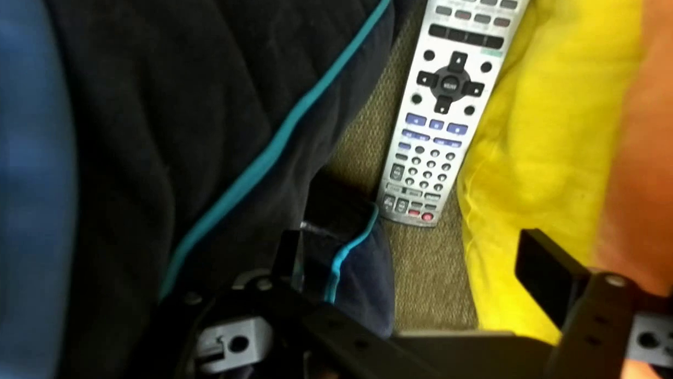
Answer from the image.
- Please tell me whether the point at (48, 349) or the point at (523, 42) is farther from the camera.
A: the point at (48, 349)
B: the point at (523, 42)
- B: the point at (523, 42)
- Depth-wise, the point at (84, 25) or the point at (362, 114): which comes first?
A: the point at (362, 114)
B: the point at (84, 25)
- B: the point at (84, 25)
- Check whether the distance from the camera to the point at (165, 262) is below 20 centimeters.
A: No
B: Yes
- B: Yes
